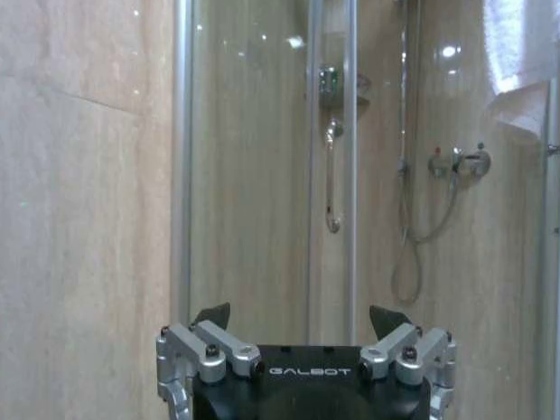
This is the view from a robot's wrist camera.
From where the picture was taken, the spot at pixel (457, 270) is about 1.167 metres away.
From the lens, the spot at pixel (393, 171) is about 1.328 metres away.
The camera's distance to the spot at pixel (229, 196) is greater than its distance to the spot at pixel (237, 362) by 0.568 metres.
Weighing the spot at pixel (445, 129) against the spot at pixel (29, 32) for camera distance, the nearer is the spot at pixel (29, 32).
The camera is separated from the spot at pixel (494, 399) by 1.085 metres.
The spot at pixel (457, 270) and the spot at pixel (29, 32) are 1.395 metres apart.
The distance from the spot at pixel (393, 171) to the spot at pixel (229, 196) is 0.903 metres.
